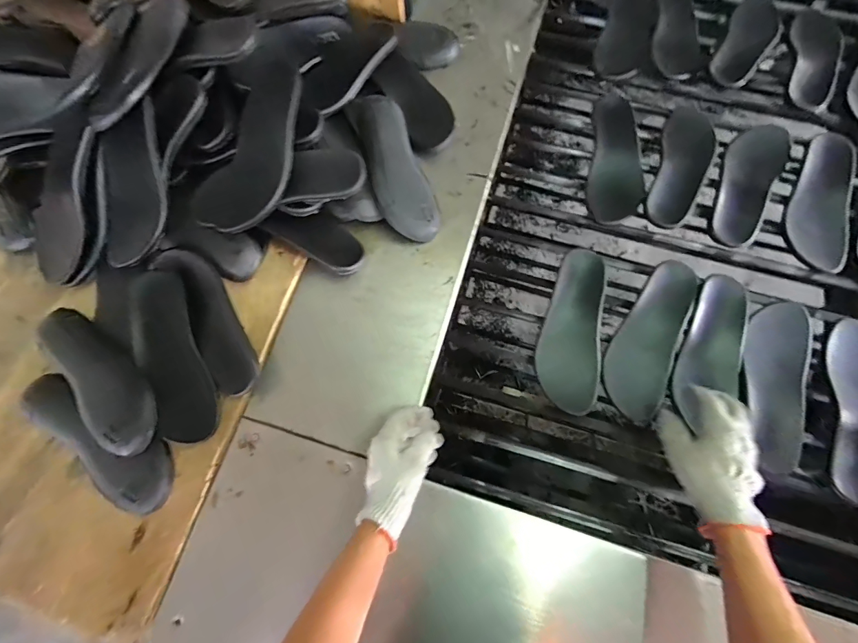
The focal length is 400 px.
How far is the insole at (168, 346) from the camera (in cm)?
55.5
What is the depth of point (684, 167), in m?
0.66
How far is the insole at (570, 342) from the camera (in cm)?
58.6
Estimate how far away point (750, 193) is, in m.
0.64
